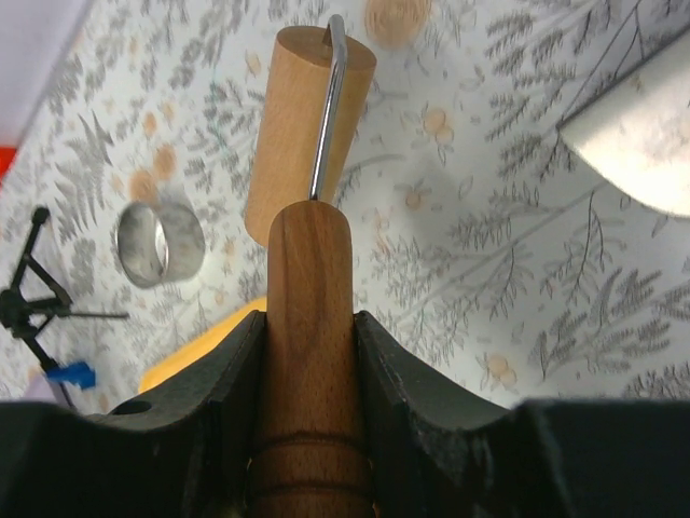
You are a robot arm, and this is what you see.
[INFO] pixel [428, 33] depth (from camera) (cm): 25
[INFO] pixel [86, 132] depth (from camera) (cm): 44
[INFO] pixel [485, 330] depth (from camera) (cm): 25
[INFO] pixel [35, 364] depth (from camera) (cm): 56
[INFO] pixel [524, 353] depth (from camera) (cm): 24
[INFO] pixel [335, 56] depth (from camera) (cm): 16
